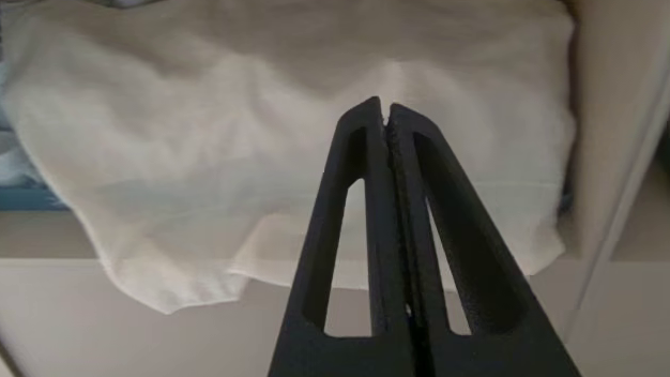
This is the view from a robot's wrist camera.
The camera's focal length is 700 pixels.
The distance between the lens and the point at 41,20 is 0.863 m.
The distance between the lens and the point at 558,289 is 0.890 m.
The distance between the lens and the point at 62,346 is 1.011 m.
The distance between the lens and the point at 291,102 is 0.797 m.
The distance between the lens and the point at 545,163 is 0.835 m.
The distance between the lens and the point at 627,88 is 0.706 m.
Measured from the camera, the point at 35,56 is 0.851 m away.
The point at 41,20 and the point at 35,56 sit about 0.049 m from each other.
